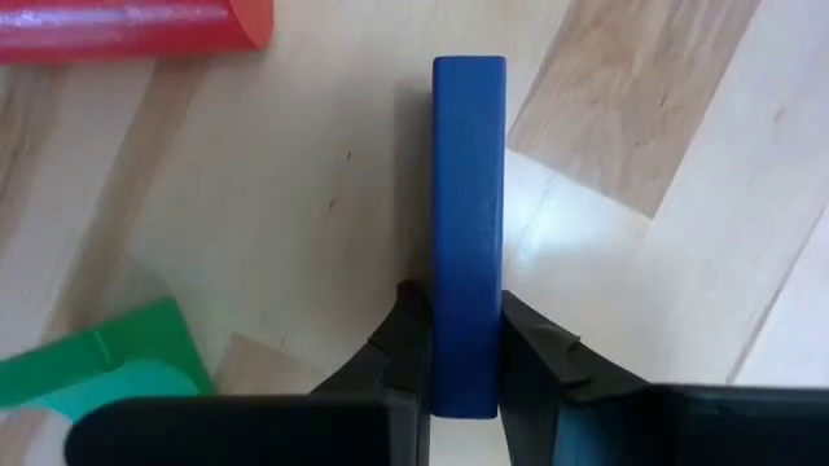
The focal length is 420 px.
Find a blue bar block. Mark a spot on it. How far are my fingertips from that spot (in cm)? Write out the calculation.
Where the fingertips would meet: pixel (465, 306), depth ≈ 10.9 cm
Blue bar block: pixel (468, 77), depth ≈ 8.4 cm
Ahead = object depth - fingertip depth = 8.4 - 10.9 = -2.5 cm
Right of the fingertips ≈ -0.2 cm
Down from the fingertips ≈ -5.0 cm
Total distance = √(ahead² + right² + down²) = √((-2.5)² + (-0.2)² + (-5.0)²) = 5.6 cm
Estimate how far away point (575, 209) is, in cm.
11.0
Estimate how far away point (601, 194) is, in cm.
11.1
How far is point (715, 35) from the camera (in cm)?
10.9
